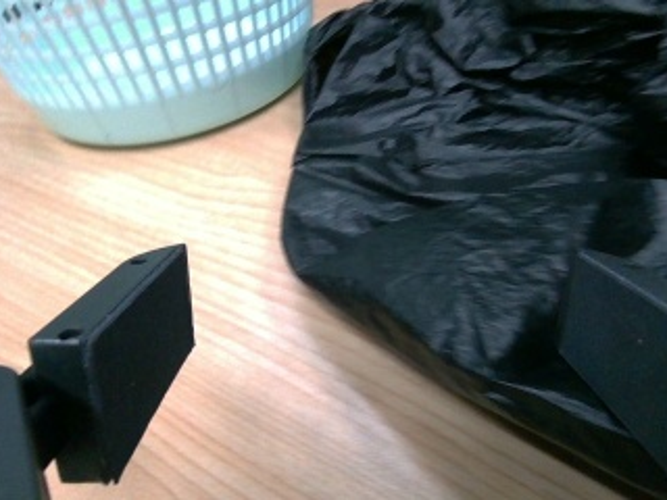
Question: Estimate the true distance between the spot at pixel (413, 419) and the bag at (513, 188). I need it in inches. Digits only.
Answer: 3.5

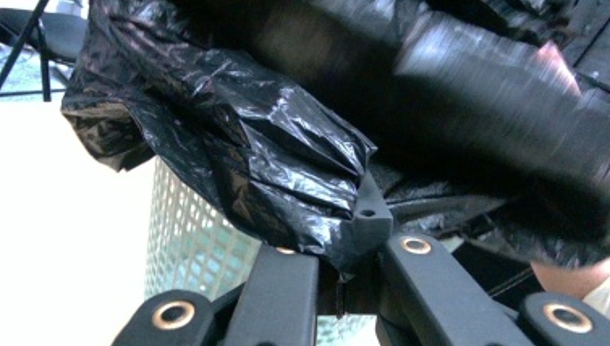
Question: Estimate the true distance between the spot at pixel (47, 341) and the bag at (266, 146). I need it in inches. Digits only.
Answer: 11.6

